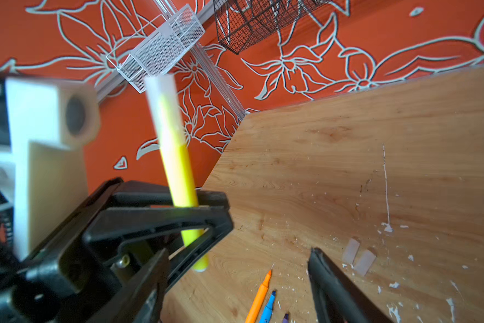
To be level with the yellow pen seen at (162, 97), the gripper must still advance 3.8 cm.
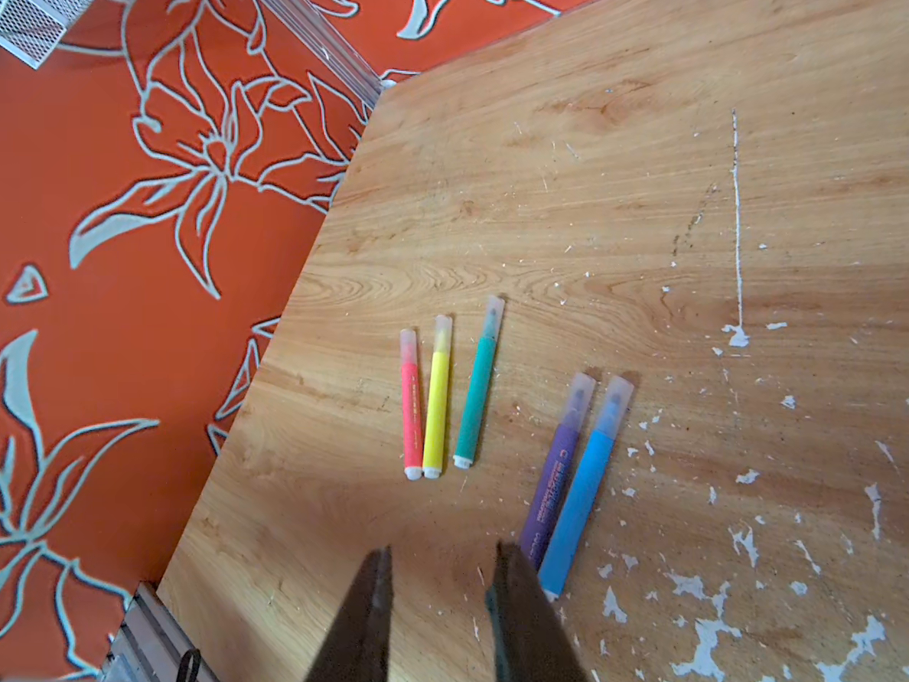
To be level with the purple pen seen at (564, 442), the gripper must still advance 19.8 cm.
